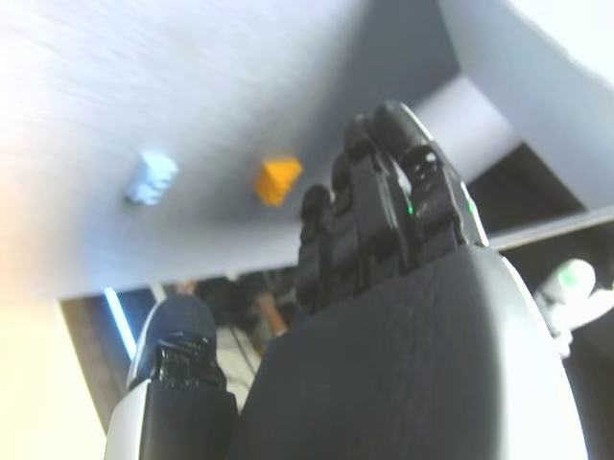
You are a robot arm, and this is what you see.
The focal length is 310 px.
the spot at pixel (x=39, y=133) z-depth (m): 0.141
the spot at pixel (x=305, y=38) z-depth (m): 0.172
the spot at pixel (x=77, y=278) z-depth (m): 0.249
